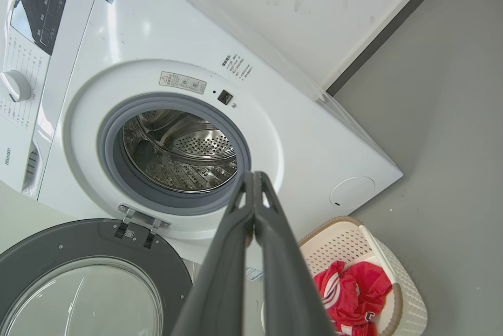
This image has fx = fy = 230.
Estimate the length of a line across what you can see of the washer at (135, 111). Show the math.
Real size ≈ 84.8 cm
Edge pixels: (2, 63), (372, 196)
Size in the image = √((372 - 2)² + (196 - 63)²) = 393 px
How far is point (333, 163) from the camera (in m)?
0.521
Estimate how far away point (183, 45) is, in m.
0.368
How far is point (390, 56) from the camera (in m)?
0.840
